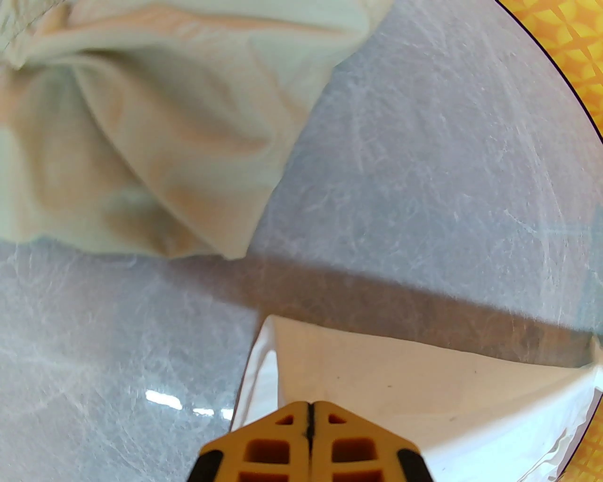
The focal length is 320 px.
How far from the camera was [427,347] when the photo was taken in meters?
0.185

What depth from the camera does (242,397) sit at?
15.1 cm

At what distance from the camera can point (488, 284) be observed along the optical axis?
20.1 cm

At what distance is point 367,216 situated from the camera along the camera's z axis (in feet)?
0.542

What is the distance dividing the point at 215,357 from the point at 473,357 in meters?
0.184

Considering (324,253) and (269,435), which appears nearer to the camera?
(269,435)

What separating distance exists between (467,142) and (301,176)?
0.416 ft

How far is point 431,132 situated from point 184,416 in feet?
0.722

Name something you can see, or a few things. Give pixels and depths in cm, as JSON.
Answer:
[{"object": "cloth", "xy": [400, 376], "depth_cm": 17.5}]

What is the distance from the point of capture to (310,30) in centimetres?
10.3

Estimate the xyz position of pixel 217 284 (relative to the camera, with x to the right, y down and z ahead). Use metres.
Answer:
(-0.039, 0.016, 0.144)

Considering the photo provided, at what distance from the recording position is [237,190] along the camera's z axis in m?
0.125

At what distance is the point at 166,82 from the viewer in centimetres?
9.6

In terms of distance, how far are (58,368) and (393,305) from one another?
19.3cm

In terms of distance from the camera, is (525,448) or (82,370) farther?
(525,448)

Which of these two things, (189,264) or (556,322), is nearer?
(189,264)

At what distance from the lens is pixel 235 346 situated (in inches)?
5.83

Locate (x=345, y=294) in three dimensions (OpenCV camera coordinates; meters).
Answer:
(0.023, 0.023, 0.164)
